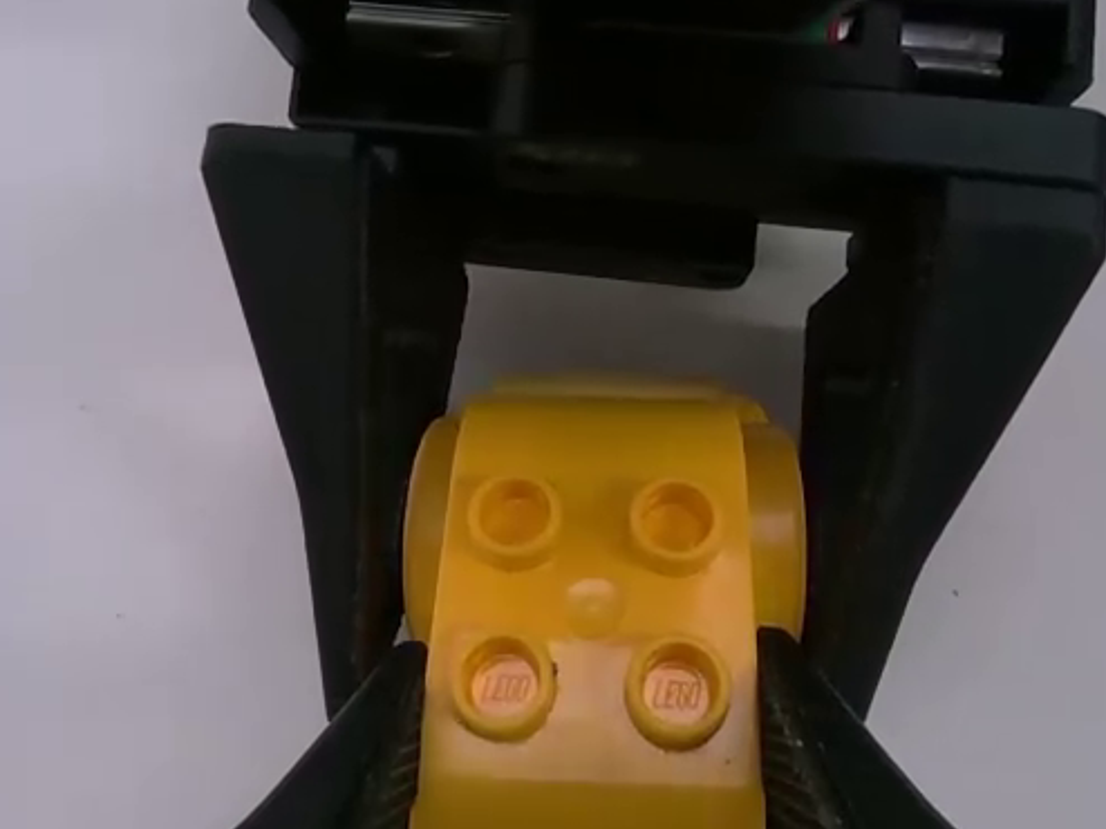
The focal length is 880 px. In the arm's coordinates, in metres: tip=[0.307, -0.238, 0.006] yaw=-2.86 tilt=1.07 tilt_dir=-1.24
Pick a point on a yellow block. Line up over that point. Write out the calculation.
Yellow block: at (598, 800)
Going straight down, the gripper lands at: (587, 688)
Offset right in the picture ≈ 0.002 m
Offset up in the picture ≈ -0.013 m
Picture right, in the arm's axes = (cos(yaw), sin(yaw)) = (cos(-2.86), sin(-2.86)) = (-0.961, -0.278)
Picture up, in the arm's axes = (-sin(yaw), cos(yaw)) = (0.278, -0.961)
Move = offset right × picture right + offset up × picture up = 0.002 × (-0.961, -0.278) + (-0.013) × (0.278, -0.961) = (-0.006, 0.012) m
Target = tip + move = (0.307, -0.238) + (-0.006, 0.012) = (0.301, -0.226) m
Length of the move = √((-0.006)² + 0.012²) = 0.013 m
Lined up before moving (within 0.02 m)? 0.013 < 0.02, so yes
